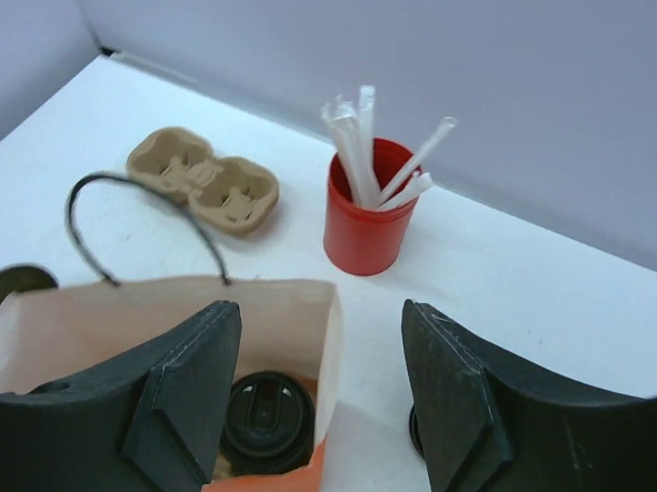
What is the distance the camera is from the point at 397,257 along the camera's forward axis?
60.0 cm

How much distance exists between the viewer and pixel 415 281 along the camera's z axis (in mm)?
582

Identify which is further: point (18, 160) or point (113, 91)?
point (113, 91)

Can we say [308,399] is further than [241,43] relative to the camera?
No

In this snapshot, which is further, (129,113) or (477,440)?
(129,113)

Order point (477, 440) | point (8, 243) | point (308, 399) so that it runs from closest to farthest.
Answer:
point (477, 440) < point (308, 399) < point (8, 243)

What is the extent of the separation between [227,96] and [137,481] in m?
0.759

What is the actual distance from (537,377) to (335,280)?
0.498 m

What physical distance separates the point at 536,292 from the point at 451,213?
0.513ft

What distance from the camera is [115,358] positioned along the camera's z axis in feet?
0.294

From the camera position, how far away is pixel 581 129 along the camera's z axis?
1.720 feet

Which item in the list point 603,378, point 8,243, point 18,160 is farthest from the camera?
point 18,160

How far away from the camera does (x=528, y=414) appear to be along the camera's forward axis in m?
0.062

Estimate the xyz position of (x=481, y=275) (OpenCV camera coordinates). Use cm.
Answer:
(20.6, 4.0, 59.1)

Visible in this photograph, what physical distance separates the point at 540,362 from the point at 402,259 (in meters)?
0.210

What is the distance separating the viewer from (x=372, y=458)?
0.475m

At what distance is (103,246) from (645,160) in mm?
694

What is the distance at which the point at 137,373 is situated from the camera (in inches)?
3.13

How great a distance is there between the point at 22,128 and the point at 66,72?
14.9 centimetres

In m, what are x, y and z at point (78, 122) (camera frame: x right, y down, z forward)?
(-0.407, -0.201, 0.697)

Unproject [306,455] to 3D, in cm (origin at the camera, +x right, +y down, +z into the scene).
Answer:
(-1.9, 18.0, 37.6)

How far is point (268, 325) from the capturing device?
13.82 inches

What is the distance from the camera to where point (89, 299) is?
0.972 feet
